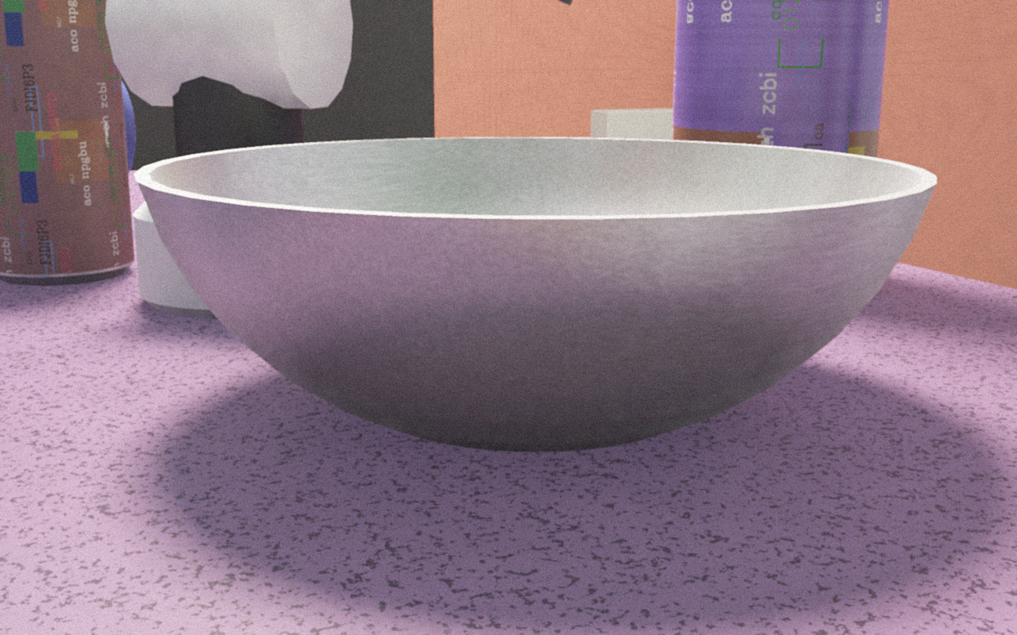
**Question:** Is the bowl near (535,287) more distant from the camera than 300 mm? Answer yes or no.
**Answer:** No

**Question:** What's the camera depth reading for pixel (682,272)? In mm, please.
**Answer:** 191 mm

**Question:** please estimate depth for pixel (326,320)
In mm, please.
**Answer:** 205 mm

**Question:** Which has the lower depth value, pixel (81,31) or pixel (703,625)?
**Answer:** Pixel (703,625)

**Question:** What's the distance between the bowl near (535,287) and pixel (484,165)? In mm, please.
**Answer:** 171 mm

